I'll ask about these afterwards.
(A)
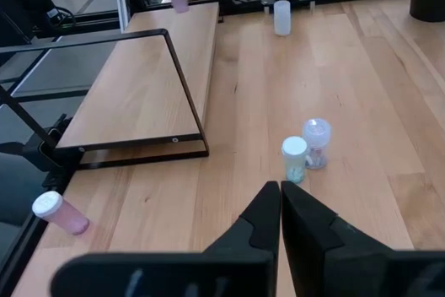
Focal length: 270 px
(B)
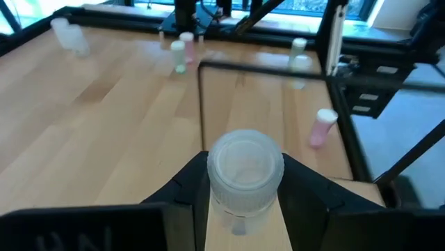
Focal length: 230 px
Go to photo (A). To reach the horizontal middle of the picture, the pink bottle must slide right.
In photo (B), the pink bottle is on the right.
